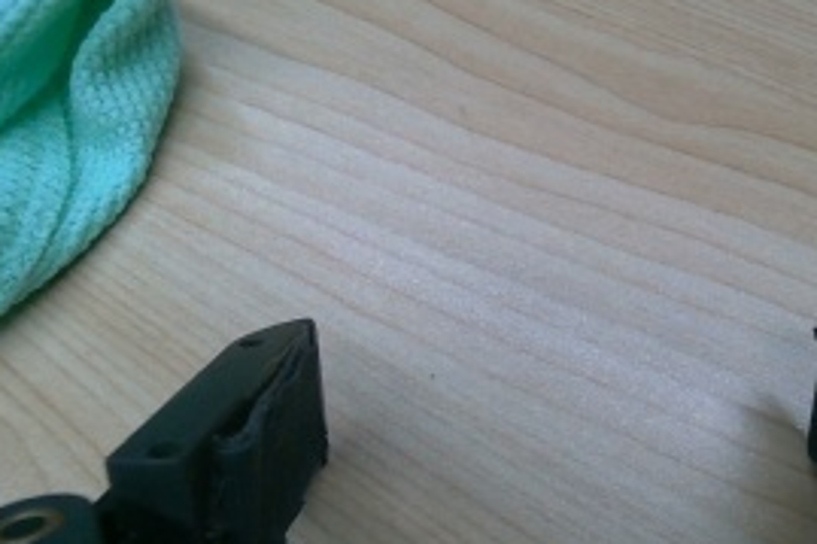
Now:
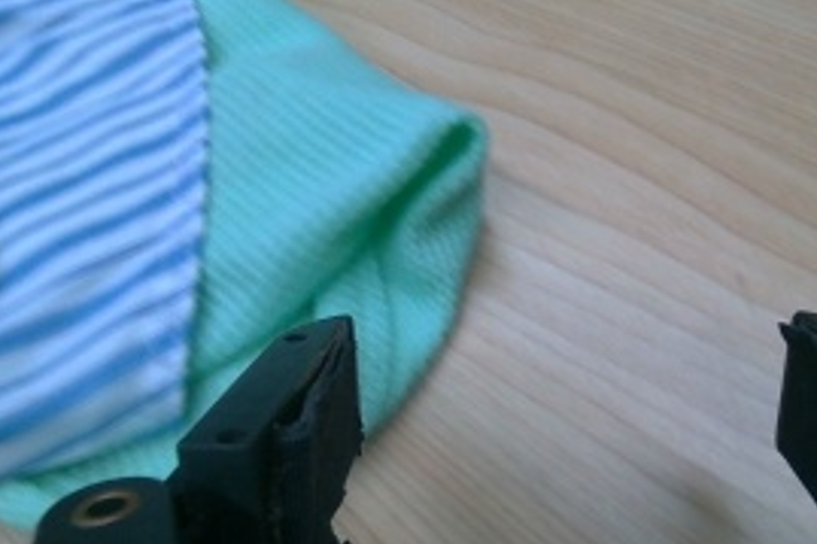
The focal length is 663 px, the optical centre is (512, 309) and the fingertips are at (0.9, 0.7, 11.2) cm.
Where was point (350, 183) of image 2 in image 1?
out of view
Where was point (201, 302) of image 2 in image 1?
out of view
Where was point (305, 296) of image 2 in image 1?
out of view
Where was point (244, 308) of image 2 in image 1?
out of view
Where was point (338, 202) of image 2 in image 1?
out of view
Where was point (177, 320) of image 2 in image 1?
out of view
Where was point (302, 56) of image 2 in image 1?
out of view
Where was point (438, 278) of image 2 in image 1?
[123, 124]
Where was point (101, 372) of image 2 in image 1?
out of view
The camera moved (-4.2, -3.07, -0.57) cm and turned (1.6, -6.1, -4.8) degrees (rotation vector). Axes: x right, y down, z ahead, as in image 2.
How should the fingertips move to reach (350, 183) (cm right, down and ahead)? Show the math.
In image 1: out of view, so can't triangulate
Estimated depth ≈ 13.2 cm
Right of the camera = (x - centre x) × depth / focal length = (350 - 512) × 13.2 / 663 = -3.2 cm
Down from the camera = (y - centre y) × depth / focal length = (183 - 309) × 13.2 / 663 = -2.5 cm
Offset = (right, down, depth) - fingertips = (-3.2, -2.5, 13.2) - (0.9, 0.7, 11.2) = (-4.1, -3.2, 2.0) cm
Between the fingers? no
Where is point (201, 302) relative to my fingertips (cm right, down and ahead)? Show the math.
In image 1: out of view, so can't triangulate
Estimated depth ≈ 13.1 cm
Right of the camera = (x - centre x) × depth / focal length = (201 - 512) × 13.1 / 663 = -6.1 cm
Down from the camera = (y - centre y) × depth / focal length = (302 - 309) × 13.1 / 663 = -0.1 cm
Offset = (right, down, depth) - fingertips = (-6.1, -0.1, 13.1) - (0.9, 0.7, 11.2) = (-7.0, -0.8, 1.9) cm
Between the fingers? no
